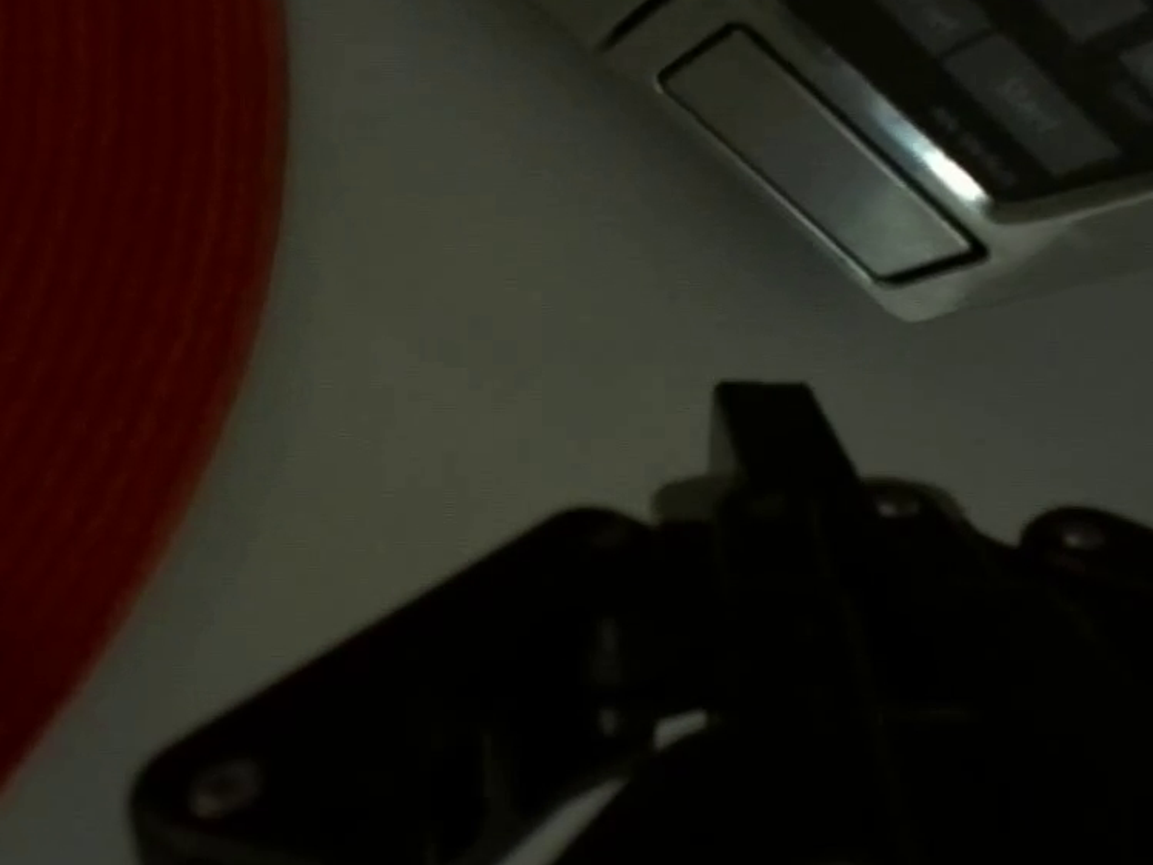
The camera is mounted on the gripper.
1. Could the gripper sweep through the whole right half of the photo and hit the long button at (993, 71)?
yes
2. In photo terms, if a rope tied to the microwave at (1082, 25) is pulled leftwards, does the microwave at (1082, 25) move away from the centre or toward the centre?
toward the centre
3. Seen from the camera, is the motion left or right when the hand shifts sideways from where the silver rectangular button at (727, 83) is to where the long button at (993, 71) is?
right
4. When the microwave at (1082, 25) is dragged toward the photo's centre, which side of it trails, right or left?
right
